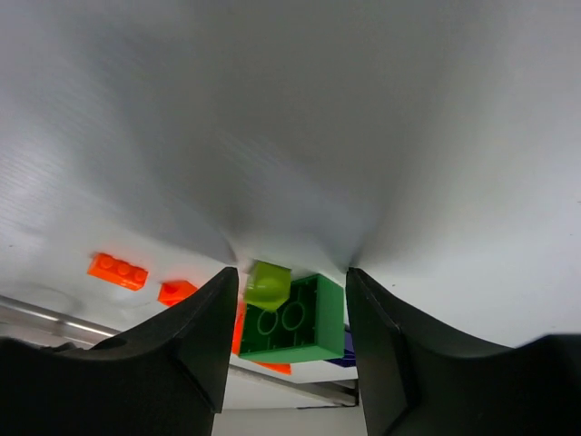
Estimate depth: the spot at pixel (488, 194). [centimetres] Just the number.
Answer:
10.4
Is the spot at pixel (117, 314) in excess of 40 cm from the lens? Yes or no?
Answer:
No.
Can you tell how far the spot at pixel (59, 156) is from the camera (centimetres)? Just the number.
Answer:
10.4
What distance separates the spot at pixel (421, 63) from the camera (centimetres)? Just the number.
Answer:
7.2
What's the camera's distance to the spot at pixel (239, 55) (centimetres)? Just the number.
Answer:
7.4
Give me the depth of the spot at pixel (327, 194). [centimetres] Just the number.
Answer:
11.0
